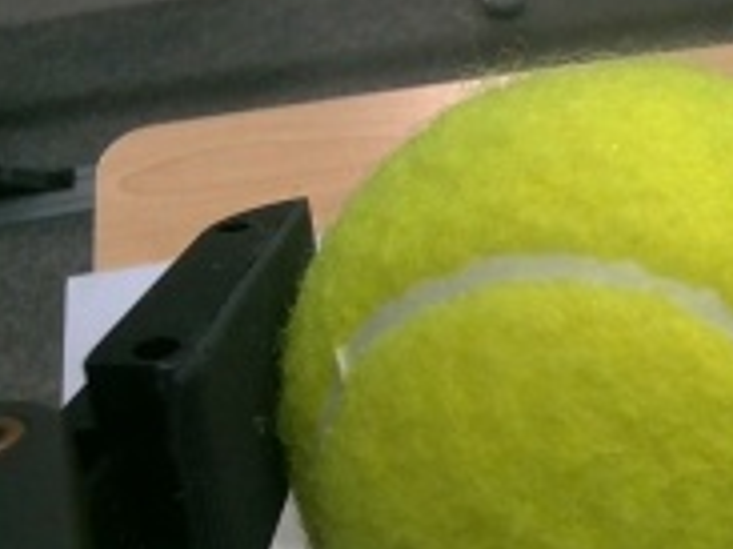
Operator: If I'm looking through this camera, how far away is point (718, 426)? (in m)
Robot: 0.067m
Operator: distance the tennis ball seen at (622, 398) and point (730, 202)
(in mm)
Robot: 20mm
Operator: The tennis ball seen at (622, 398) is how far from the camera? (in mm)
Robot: 68mm
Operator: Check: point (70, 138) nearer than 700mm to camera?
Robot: No
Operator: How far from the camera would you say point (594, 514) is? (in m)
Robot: 0.070m
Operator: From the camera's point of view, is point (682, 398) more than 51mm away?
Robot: Yes
